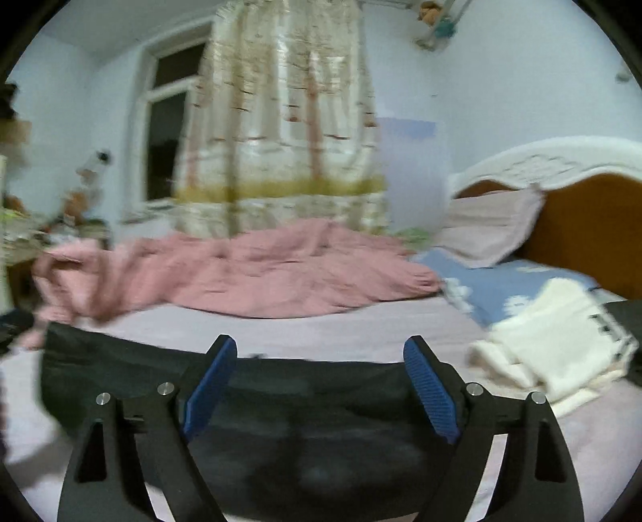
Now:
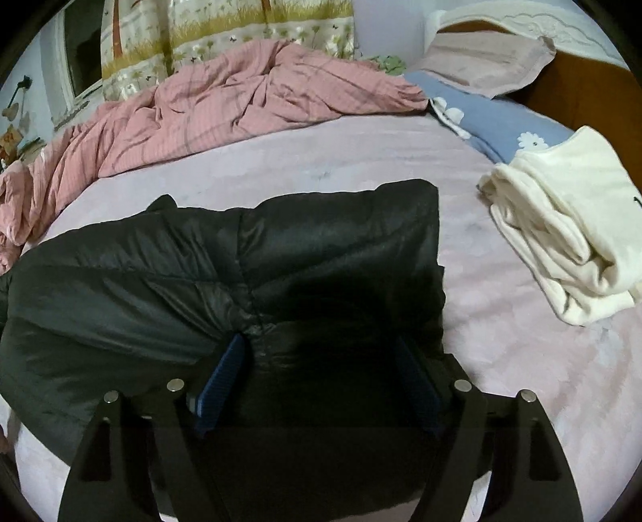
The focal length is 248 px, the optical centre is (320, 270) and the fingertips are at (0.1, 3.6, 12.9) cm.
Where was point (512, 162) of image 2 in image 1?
[488, 335]
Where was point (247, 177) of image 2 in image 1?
[305, 348]
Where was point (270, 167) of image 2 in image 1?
[322, 343]
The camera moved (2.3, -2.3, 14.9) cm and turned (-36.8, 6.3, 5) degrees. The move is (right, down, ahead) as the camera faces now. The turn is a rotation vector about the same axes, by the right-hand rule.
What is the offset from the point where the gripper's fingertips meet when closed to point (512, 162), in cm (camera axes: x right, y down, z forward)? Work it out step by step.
In image 1: (488, 335)
Lens distortion: too large to triangulate
Depth by eye ≈ 18.2 cm
Right of the camera ≈ 20.2 cm
Down from the camera ≈ -11.4 cm
From the fingertips = (right, down, depth) - fingertips = (20.2, -11.4, 18.2) - (0.1, 3.6, 12.9) = (20.1, -15.0, 5.3) cm
Between the fingers? no
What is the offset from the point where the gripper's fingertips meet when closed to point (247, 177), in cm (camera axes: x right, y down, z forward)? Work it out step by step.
In image 1: (305, 348)
Lens distortion: too large to triangulate
Depth by eye ≈ 29.9 cm
Right of the camera ≈ -9.6 cm
Down from the camera ≈ -12.3 cm
From the fingertips = (right, down, depth) - fingertips = (-9.6, -12.3, 29.9) - (0.1, 3.6, 12.9) = (-9.7, -15.9, 17.0) cm
Between the fingers? no
